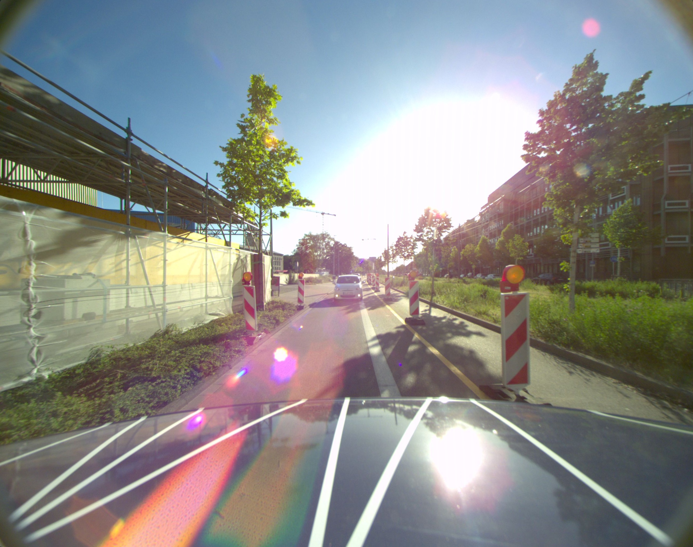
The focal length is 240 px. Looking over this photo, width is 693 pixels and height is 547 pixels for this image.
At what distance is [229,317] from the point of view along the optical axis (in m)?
7.33

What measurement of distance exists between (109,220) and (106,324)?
398 centimetres

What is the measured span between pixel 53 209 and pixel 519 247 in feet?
103

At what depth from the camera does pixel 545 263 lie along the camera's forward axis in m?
48.5

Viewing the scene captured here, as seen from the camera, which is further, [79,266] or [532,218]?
[532,218]

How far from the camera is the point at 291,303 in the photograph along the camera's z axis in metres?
13.0

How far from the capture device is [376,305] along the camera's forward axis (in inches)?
473

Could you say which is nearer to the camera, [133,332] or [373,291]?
[133,332]

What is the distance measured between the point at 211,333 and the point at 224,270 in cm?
210

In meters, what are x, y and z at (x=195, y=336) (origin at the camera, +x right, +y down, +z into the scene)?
(-3.26, 1.29, 5.18)

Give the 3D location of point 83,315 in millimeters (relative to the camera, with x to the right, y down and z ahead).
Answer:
(-3735, 559, 3438)

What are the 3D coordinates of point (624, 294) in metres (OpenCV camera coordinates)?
(14.42, 0.96, 12.70)

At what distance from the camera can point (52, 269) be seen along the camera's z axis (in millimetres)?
5109

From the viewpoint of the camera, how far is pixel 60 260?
5256mm

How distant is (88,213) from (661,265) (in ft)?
162

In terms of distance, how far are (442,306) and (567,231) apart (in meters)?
5.51

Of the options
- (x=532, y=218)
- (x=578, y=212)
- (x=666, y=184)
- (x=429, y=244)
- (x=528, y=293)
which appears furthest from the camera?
(x=532, y=218)

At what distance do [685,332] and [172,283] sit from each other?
28.7 ft

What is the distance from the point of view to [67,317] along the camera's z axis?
325cm

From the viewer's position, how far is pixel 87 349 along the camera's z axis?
3424mm

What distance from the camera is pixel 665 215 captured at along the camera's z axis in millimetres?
29154

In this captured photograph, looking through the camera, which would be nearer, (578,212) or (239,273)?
(578,212)

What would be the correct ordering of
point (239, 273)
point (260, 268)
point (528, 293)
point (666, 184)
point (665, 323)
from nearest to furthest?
point (665, 323) < point (239, 273) < point (260, 268) < point (528, 293) < point (666, 184)
